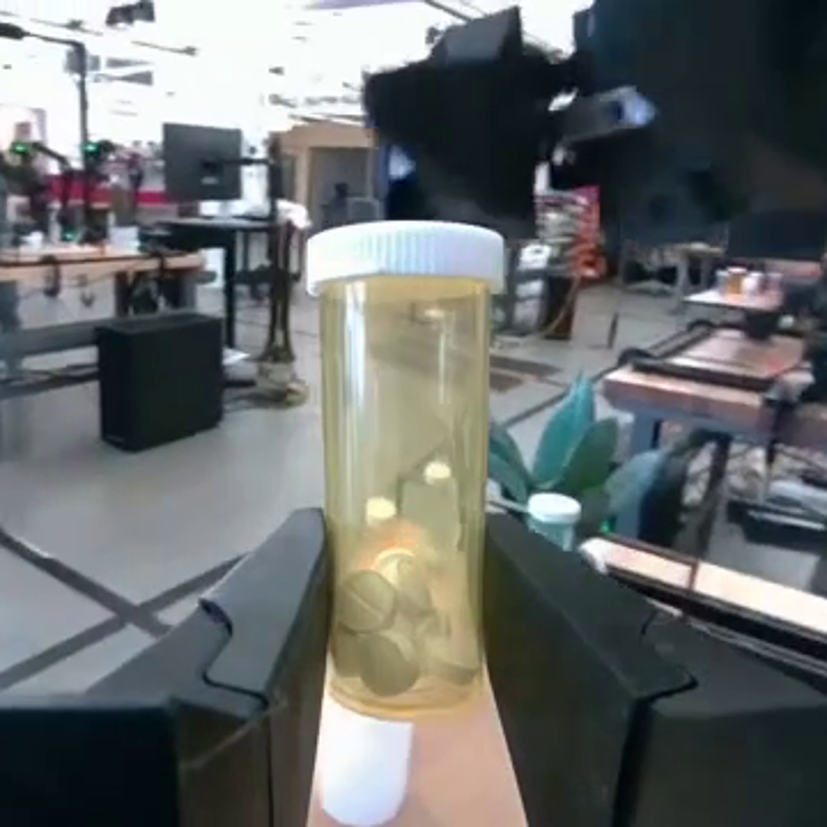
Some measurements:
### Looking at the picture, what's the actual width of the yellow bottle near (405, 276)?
2.1 cm

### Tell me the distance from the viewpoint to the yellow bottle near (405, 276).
9.4 cm

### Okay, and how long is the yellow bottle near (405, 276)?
6.2 cm

